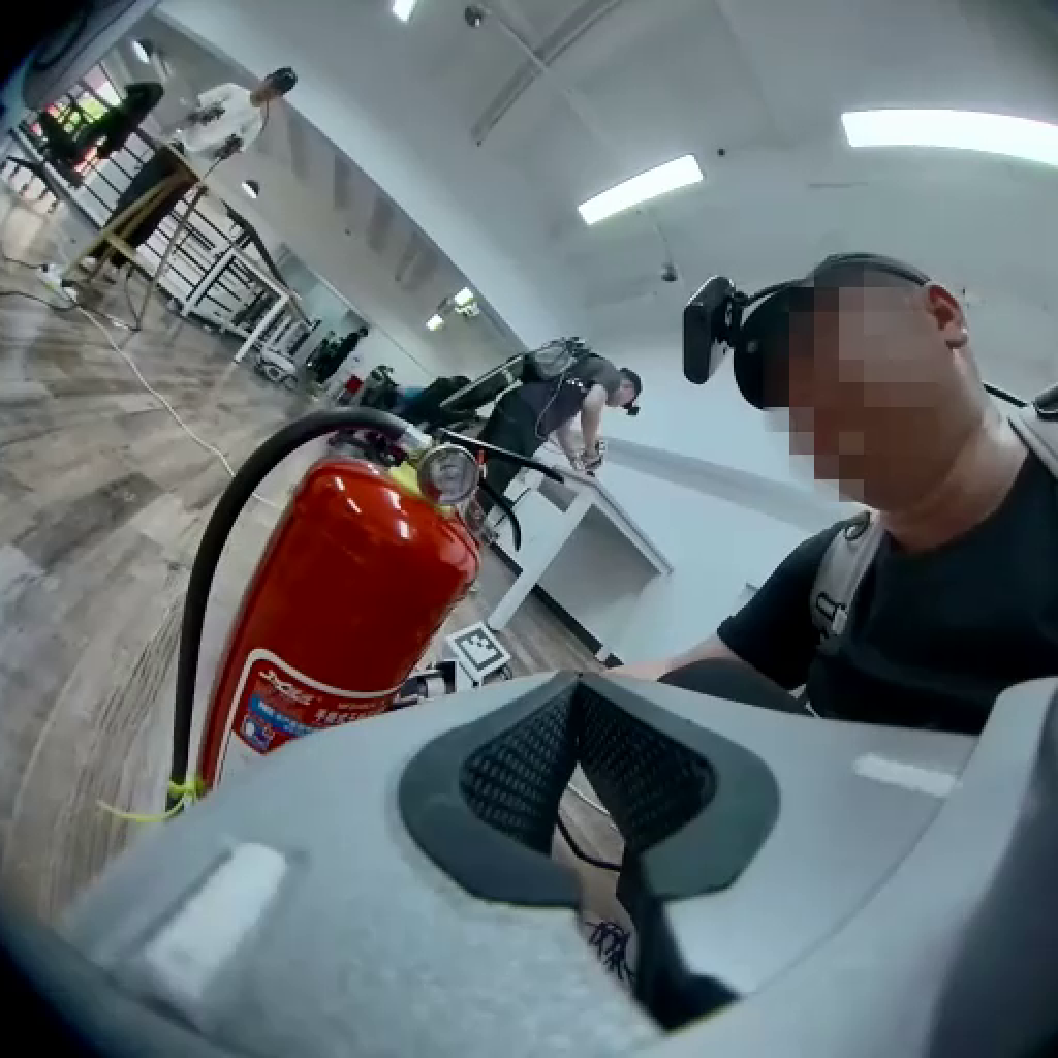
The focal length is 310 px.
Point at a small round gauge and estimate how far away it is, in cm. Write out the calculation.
Pixel: (449, 472)
Opposite edges: (418, 474), (478, 474)
Size in the image = 478 - 418 = 60 px
Real size ~ 3.5 cm
Depth = focal length * real size / size in the image = 310 * 3.5 / 60 = 18.1 cm
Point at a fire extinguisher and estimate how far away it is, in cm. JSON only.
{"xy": [370, 556], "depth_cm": 14.3}
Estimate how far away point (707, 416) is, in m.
2.185
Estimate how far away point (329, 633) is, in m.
0.136
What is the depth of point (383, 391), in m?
2.214
